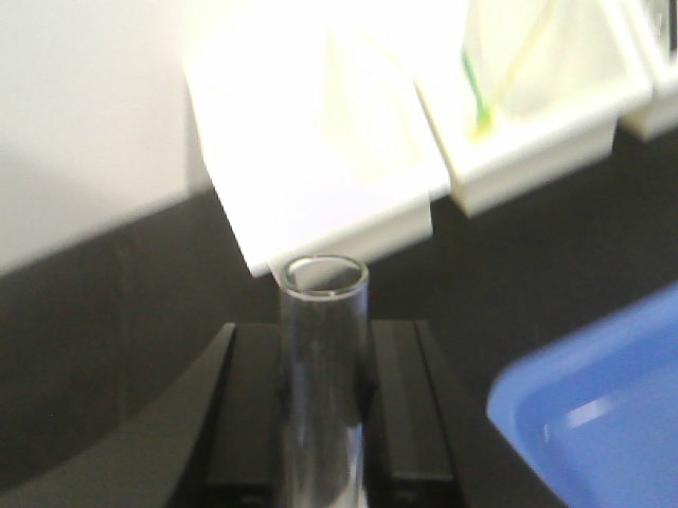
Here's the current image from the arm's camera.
- Compute the depth of the spot at pixel column 376, row 424 in camera coordinates.
a: 4.2 centimeters b: 9.2 centimeters
- b
- Which sits closer to the camera, the spot at pixel column 442, row 304 or the test tube at pixel column 322, row 370, in this frame?
a: the test tube at pixel column 322, row 370 b: the spot at pixel column 442, row 304
- a
- Less than 22 centimeters from the camera: is that where the spot at pixel column 398, row 205 is?
a: Yes b: No
- b
- Which has more distance from the camera: the spot at pixel column 134, row 260 or the spot at pixel column 471, row 264?
a: the spot at pixel column 471, row 264 b: the spot at pixel column 134, row 260
- b
- In three-dimensional space, how far apart are the spot at pixel column 442, row 304 and the test tube at pixel column 322, row 370?
a: 12.4 centimeters b: 27.5 centimeters c: 18.5 centimeters
- b
- Depth to the spot at pixel column 250, row 490, please.
a: 7.1 centimeters b: 1.7 centimeters c: 14.5 centimeters d: 3.5 centimeters
- a
